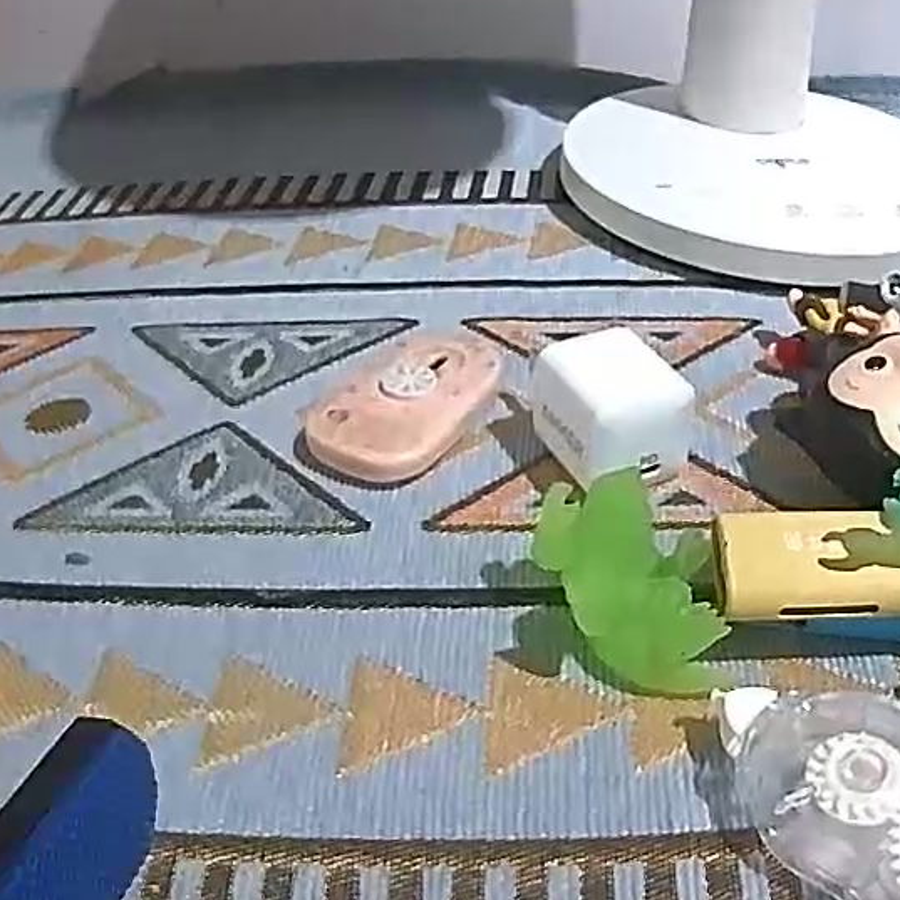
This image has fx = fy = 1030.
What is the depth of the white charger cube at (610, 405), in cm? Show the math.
True size ≈ 3.7 cm
Edges: (534, 411), (694, 400)
Size in the image = √((694 - 534)² + (411 - 400)²) = 160 px
Distance = focal length · true size / size in the image = 1030 · 3.7 / 160 = 23.8 cm
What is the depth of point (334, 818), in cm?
16.5
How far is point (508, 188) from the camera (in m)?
0.370
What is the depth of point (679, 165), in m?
0.350
